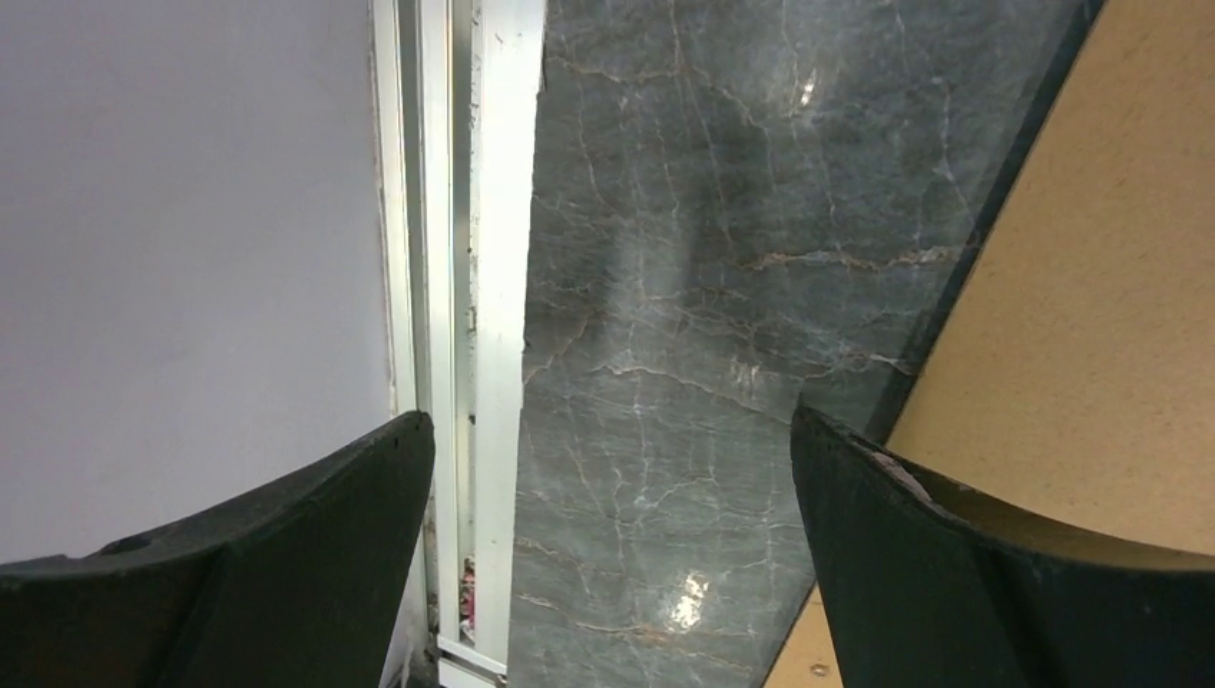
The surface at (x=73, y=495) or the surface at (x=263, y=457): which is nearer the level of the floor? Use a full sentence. Of the surface at (x=73, y=495) and the surface at (x=263, y=457), the surface at (x=263, y=457) is lower.
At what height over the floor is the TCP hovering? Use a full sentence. To bring its tips level with the floor, the hand must descend 1.8 centimeters.
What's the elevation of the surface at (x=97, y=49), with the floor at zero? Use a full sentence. The surface at (x=97, y=49) is 3.6 centimeters above the floor.
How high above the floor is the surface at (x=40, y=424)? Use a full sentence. Relative to the floor, the height of the surface at (x=40, y=424) is 7.1 centimeters.
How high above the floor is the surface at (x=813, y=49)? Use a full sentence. The surface at (x=813, y=49) is 0.0 centimeters above the floor.
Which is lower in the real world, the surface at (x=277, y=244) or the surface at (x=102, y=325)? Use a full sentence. Of the surface at (x=277, y=244) and the surface at (x=102, y=325), the surface at (x=277, y=244) is lower.
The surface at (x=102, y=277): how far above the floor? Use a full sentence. The surface at (x=102, y=277) is 4.9 centimeters above the floor.
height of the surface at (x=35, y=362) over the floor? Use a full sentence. The surface at (x=35, y=362) is 6.7 centimeters above the floor.
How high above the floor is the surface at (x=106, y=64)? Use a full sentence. The surface at (x=106, y=64) is 3.5 centimeters above the floor.
